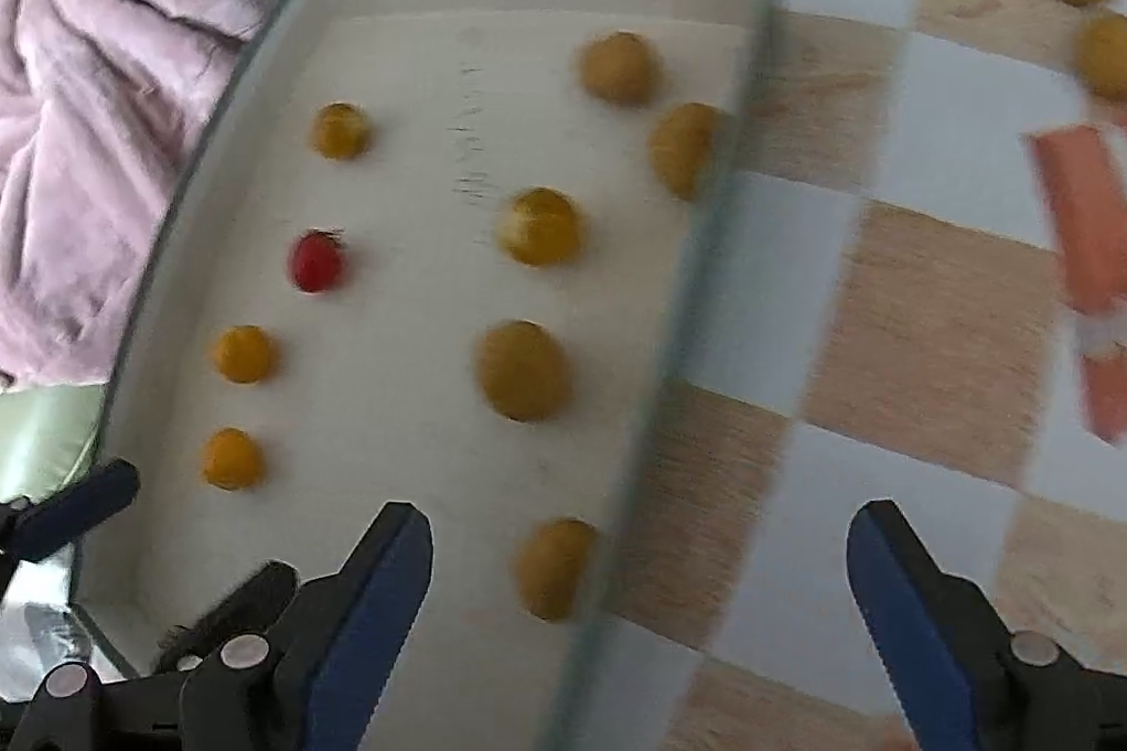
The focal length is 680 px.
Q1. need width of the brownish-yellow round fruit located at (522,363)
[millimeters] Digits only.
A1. 24

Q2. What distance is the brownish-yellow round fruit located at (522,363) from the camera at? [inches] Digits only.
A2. 6.8

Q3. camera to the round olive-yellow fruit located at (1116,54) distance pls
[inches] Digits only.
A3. 6.0

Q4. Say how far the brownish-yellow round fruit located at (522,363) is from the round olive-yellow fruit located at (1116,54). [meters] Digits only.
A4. 0.195

